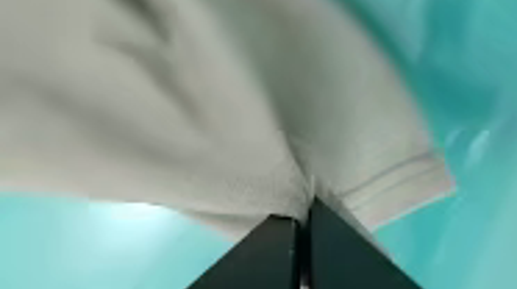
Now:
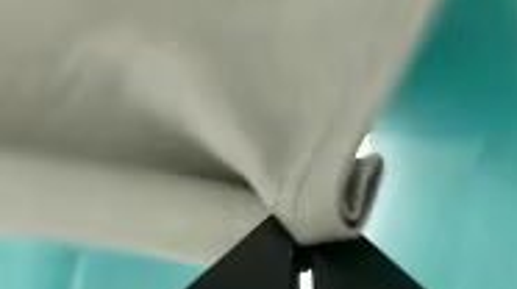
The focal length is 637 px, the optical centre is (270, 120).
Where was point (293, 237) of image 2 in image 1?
on the gripper
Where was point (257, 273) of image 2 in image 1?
on the gripper
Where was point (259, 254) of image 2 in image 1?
on the gripper
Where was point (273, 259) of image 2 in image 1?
on the gripper
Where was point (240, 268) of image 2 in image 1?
on the gripper
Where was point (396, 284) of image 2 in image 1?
on the gripper
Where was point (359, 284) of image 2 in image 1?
on the gripper
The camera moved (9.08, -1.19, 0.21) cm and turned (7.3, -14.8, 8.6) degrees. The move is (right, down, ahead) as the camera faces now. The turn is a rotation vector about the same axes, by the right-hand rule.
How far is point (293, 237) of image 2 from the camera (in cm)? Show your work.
Match in image 1: it moves with the camera, so can't triangulate
Depth by eye: about 14.0 cm
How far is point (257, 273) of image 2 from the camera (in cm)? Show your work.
Match in image 1: it moves with the camera, so can't triangulate
Depth by eye: about 12.1 cm
